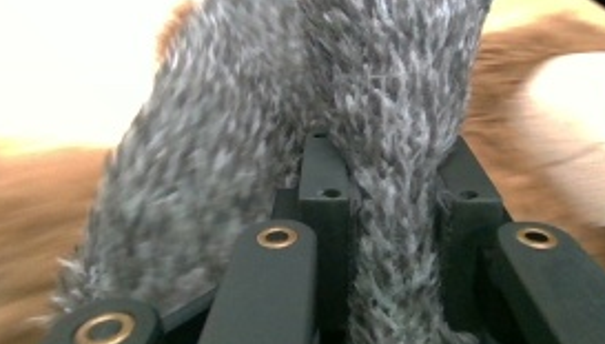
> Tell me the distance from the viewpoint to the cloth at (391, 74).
86 mm.
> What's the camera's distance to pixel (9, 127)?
255 mm.
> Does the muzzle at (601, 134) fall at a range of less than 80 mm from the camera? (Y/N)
N.
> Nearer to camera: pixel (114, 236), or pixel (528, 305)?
Pixel (528, 305).
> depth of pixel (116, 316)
65 mm.
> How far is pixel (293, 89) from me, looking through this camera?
123 mm.
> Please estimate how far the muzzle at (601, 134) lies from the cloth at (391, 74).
131 mm.
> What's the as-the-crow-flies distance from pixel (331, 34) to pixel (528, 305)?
59 mm.
